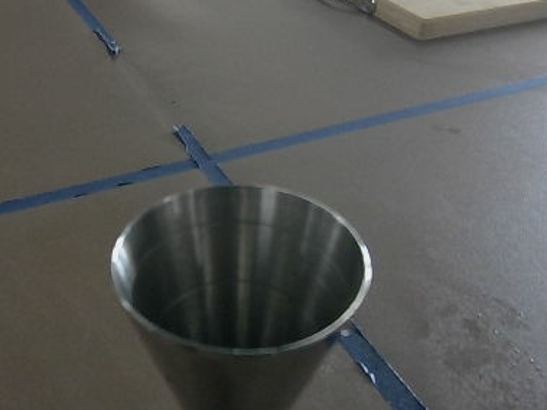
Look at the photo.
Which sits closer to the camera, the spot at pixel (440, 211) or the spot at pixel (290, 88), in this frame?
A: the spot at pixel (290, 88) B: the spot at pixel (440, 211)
B
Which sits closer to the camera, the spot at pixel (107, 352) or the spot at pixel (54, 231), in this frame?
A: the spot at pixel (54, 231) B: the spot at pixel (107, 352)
B
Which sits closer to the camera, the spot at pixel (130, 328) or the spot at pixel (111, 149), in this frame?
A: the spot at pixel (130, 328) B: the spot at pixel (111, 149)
A
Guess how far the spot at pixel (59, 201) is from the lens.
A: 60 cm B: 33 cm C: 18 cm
B
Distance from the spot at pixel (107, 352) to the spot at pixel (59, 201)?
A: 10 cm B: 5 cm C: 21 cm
A
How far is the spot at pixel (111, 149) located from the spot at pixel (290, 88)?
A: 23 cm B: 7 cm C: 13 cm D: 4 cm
C
